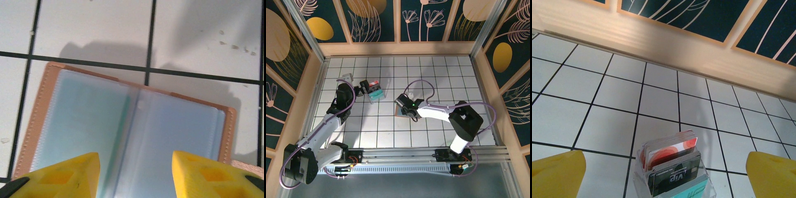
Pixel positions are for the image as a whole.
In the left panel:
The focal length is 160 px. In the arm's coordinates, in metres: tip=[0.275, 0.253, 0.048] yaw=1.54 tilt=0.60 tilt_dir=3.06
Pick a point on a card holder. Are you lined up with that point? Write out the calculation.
Card holder: pixel (127, 123)
Going straight down, the gripper lands at: (134, 151)
Gap right in the image ≈ -0.004 m
Gap up in the image ≈ 0.021 m
Image right, in the arm's axes = (cos(yaw), sin(yaw)) = (cos(1.54), sin(1.54)) = (0.031, 1.000)
Image up, in the arm's axes = (-sin(yaw), cos(yaw)) = (-1.000, 0.031)
Move = gap right × image right + gap up × image up = -0.004 × (0.031, 1.000) + 0.021 × (-1.000, 0.031) = (-0.021, -0.003) m
Goal = tip + move = (0.275, 0.253) + (-0.021, -0.003) = (0.254, 0.250) m
Length of the move = √((-0.021)² + (-0.003)²) = 0.021 m
Lined up (within 0.02 m)? 0.021 ≥ 0.02, so no
